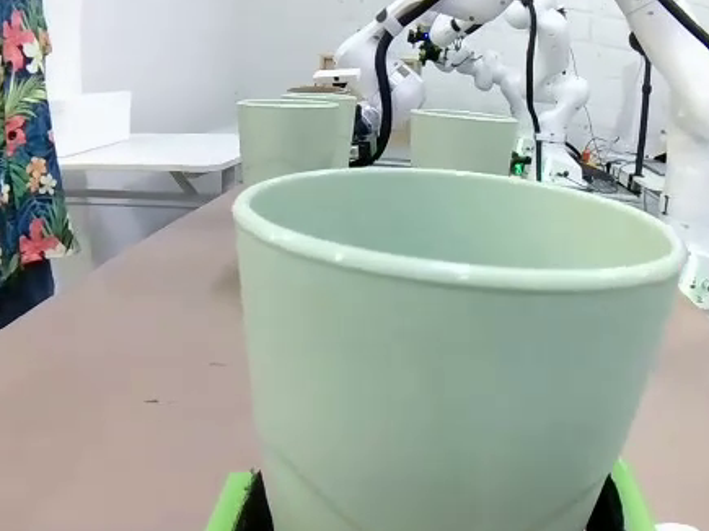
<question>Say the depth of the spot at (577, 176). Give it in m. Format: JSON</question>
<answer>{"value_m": 2.048}</answer>
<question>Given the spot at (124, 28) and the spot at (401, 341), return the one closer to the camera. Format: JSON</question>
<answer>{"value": "spot at (401, 341)"}</answer>
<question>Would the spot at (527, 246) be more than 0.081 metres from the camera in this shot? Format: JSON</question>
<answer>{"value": true}</answer>
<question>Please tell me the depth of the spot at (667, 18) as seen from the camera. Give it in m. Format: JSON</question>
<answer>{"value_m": 0.771}</answer>
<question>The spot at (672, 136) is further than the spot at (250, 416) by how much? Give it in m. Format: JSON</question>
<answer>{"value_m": 0.564}</answer>
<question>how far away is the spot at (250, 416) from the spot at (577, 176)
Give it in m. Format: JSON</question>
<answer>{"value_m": 1.973}</answer>
